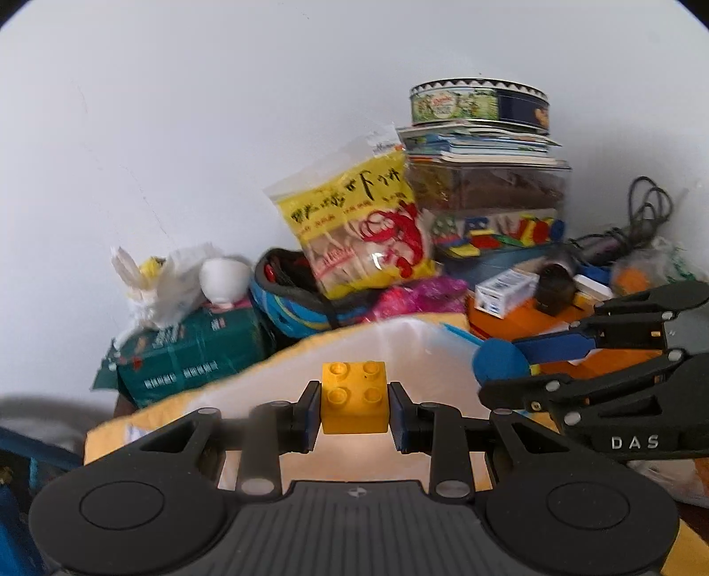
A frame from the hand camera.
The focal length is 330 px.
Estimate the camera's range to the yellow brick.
13.7 cm
